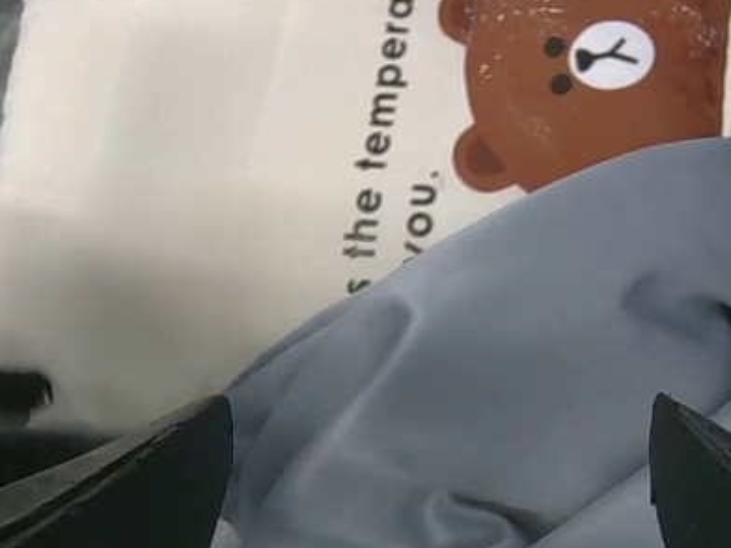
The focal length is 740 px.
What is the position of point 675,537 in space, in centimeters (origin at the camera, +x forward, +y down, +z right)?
(12.1, 4.7, 5.5)

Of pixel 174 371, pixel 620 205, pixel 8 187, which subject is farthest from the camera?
pixel 8 187

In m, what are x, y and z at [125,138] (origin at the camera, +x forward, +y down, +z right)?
(0.271, -0.046, -0.082)

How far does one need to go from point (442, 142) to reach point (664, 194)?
0.07 meters

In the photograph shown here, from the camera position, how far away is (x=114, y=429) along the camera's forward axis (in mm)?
258

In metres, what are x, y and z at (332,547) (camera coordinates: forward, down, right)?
(0.222, 0.084, -0.010)

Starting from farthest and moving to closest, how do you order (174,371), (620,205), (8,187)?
(8,187) > (174,371) > (620,205)

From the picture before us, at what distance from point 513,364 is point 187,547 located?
0.10 m

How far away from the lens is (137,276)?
0.837 feet

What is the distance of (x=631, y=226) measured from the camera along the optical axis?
191mm

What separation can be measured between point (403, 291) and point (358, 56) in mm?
80

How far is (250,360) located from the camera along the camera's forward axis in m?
0.23

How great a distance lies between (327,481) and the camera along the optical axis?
0.710ft

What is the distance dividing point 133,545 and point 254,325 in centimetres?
12.4

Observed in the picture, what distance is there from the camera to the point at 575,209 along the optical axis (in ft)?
0.64

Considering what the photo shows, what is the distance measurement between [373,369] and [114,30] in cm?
16.9

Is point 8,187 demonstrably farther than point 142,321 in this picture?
Yes

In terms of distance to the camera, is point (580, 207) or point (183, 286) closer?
point (580, 207)

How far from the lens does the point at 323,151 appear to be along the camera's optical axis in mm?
232

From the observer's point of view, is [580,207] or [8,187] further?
[8,187]

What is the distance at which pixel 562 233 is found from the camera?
0.19m

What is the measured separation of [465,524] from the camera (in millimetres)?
207

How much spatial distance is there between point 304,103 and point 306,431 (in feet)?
0.34
